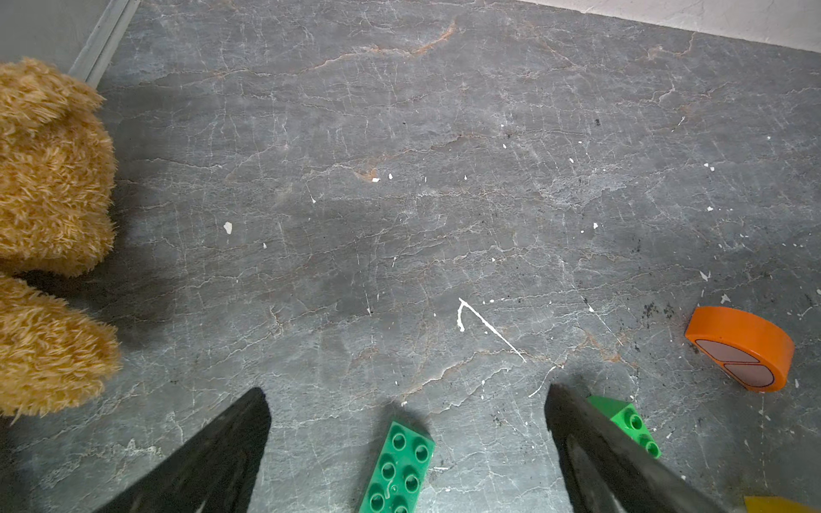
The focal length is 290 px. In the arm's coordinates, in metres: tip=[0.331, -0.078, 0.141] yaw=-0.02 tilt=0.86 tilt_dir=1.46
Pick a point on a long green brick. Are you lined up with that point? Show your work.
Long green brick: at (398, 470)
Where the gripper would land if lowered straight down: (391, 387)
Gap right in the image ≈ 0.004 m
Gap up in the image ≈ -0.044 m
Image right, in the arm's axes = (cos(yaw), sin(yaw)) = (cos(-0.02), sin(-0.02)) = (1.000, -0.020)
Image up, in the arm's axes = (-sin(yaw), cos(yaw)) = (0.020, 1.000)
Move = gap right · image right + gap up · image up = 0.004 · (1.000, -0.020) + (-0.044) · (0.020, 1.000) = (0.003, -0.044) m
New position = tip + move = (0.331, -0.078) + (0.003, -0.044) = (0.334, -0.122) m
Distance to move = √(0.003² + (-0.044)²) = 0.044 m
Lined up (within 0.02 m)? 0.044 ≥ 0.02, so no
